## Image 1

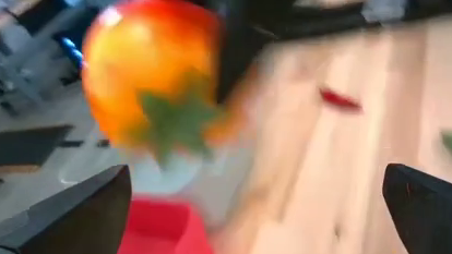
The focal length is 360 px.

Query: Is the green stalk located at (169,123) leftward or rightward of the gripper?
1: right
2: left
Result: 2: left
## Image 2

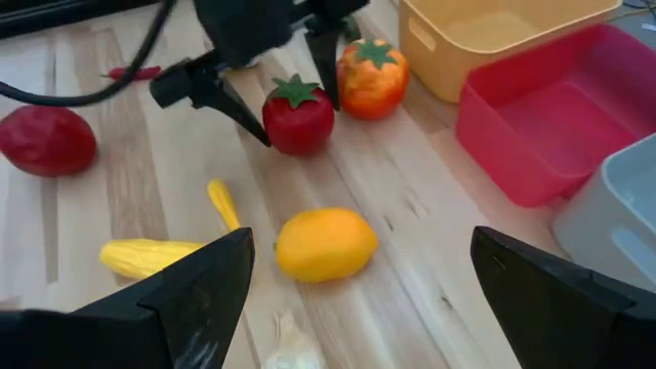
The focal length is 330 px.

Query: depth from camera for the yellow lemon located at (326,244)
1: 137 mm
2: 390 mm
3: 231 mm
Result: 3: 231 mm
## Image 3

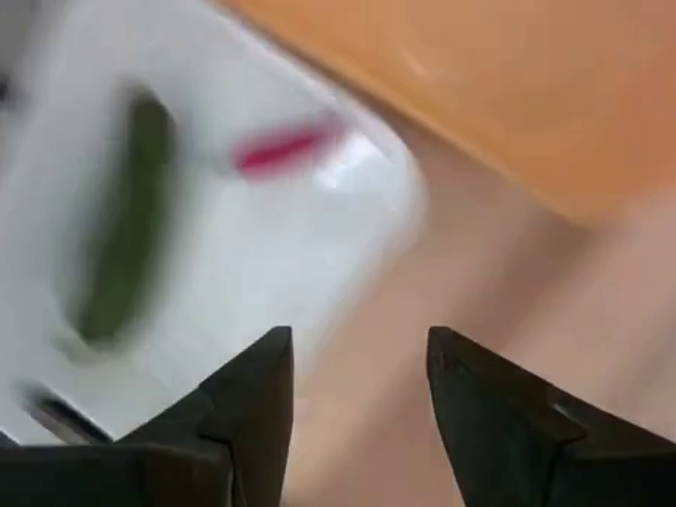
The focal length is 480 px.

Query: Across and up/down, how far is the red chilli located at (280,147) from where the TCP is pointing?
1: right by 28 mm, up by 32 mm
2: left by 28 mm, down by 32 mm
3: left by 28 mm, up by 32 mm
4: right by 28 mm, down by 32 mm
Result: 3: left by 28 mm, up by 32 mm
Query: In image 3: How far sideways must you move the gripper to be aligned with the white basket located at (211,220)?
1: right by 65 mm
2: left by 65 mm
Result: 2: left by 65 mm
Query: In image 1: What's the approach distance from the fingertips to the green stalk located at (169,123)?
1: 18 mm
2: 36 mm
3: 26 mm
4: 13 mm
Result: 2: 36 mm
